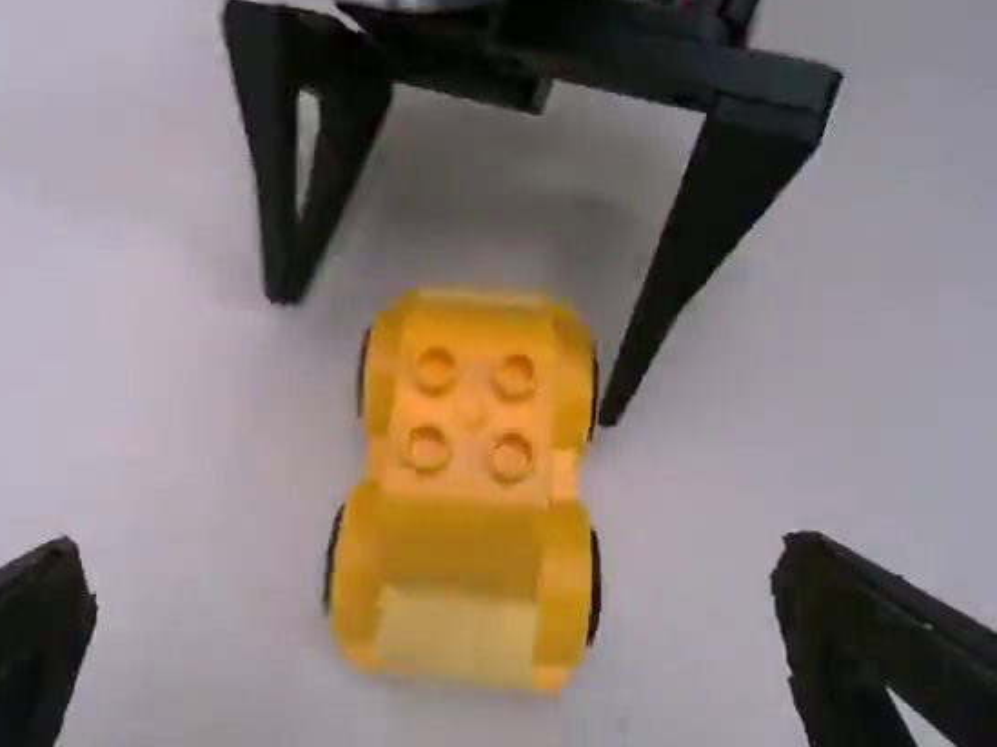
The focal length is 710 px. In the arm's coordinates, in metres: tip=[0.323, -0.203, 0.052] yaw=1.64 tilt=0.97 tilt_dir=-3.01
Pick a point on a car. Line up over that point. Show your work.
Car: pixel (462, 551)
Spot straight below the gripper: (460, 620)
Gap right in the image ≈ 0.001 m
Gap up in the image ≈ 0.012 m
Image right, in the arm's axes = (cos(yaw), sin(yaw)) = (cos(1.64), sin(1.64)) = (-0.069, 0.998)
Image up, in the arm's axes = (-sin(yaw), cos(yaw)) = (-0.998, -0.069)
Move = gap right · image right + gap up · image up = 0.001 · (-0.069, 0.998) + 0.012 · (-0.998, -0.069) = (-0.012, 0.000) m
Goal = tip + move = (0.323, -0.203) + (-0.012, 0.000) = (0.311, -0.203) m
Distance to move = √((-0.012)² + 0.000²) = 0.012 m
Lined up already (within 0.02 m)? 0.012 < 0.02, so yes
